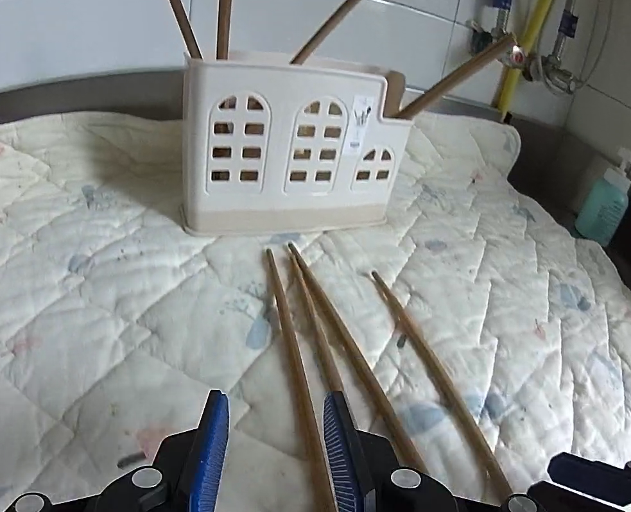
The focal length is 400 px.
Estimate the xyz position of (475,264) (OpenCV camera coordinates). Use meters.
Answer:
(0.153, 0.005, 0.357)

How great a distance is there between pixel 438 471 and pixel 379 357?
8.3 cm

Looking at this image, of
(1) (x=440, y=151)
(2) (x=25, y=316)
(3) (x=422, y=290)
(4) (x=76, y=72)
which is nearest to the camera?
(2) (x=25, y=316)

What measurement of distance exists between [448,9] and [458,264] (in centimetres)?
35.0

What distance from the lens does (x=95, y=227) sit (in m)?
0.30

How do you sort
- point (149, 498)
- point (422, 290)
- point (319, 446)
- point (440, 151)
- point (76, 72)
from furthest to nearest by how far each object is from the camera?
point (440, 151)
point (76, 72)
point (422, 290)
point (319, 446)
point (149, 498)

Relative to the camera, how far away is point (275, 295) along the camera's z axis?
0.27 m

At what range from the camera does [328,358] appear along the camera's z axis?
0.743 ft

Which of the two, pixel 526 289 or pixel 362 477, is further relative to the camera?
pixel 526 289

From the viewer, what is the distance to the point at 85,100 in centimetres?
33.1

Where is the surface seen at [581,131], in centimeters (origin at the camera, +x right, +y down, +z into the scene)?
(49.9, -24.6, 59.0)

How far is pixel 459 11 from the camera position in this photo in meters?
0.44

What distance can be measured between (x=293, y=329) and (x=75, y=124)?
30.3 centimetres

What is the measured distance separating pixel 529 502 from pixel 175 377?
184mm

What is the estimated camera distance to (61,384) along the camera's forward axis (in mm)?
175

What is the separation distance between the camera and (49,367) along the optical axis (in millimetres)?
182

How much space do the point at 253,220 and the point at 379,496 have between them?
0.890ft

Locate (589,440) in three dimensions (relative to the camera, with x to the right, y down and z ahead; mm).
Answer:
(197, 119, 205)

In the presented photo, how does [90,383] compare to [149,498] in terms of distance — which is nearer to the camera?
[149,498]

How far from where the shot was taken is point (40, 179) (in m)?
0.34

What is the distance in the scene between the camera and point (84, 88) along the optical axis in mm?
325

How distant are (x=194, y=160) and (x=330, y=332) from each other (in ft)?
0.52

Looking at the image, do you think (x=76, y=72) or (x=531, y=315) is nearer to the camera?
(x=531, y=315)
